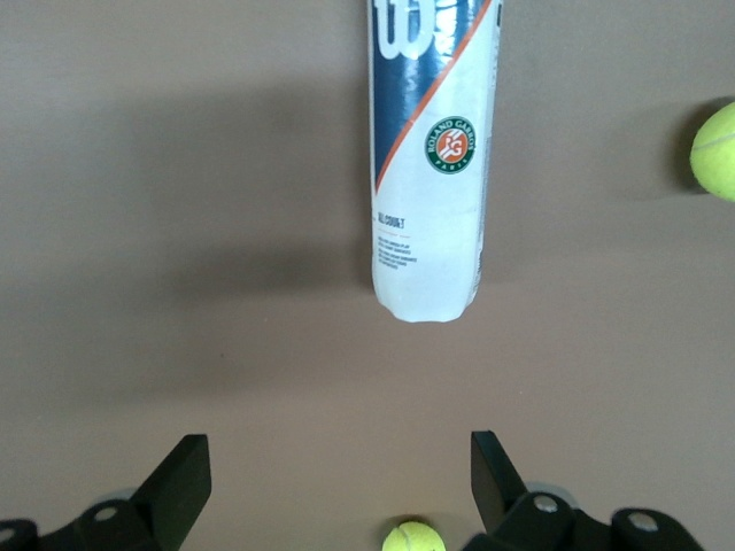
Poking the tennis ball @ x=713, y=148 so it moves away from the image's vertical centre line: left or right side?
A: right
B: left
B
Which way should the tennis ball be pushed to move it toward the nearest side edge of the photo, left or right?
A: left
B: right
B
